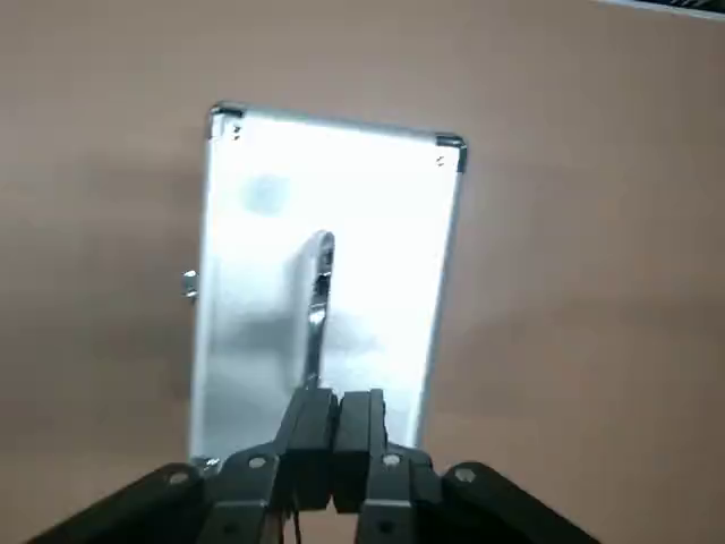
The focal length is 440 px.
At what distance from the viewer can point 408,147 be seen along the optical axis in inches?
11.13

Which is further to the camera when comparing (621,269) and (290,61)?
(621,269)

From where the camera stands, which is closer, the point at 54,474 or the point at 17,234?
the point at 17,234

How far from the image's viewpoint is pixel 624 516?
0.50m

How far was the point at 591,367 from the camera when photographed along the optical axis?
1.537 ft

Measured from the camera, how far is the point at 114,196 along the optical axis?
40.0cm

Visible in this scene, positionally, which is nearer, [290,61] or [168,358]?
[290,61]

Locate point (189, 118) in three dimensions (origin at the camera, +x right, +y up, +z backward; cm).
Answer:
(-15.9, 14.3, -39.4)

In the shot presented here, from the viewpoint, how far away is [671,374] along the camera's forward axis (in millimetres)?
478

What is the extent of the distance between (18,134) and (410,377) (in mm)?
399

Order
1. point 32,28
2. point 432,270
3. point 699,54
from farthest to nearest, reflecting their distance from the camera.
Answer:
point 699,54 → point 32,28 → point 432,270

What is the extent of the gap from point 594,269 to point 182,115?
42.7 cm

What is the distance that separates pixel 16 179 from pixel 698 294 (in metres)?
0.68

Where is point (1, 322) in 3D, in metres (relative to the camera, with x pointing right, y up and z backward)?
(-0.345, -0.043, -0.411)

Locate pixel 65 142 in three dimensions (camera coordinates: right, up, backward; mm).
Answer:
(-269, 120, -388)

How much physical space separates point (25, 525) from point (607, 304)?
2.107ft

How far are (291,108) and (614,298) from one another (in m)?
0.38

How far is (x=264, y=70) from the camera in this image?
39.2cm

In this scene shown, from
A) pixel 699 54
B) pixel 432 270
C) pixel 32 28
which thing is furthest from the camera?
pixel 699 54

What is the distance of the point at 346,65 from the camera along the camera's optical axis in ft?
1.30

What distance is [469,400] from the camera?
1.519ft

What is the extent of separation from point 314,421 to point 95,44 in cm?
41.4

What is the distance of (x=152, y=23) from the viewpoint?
14.89 inches
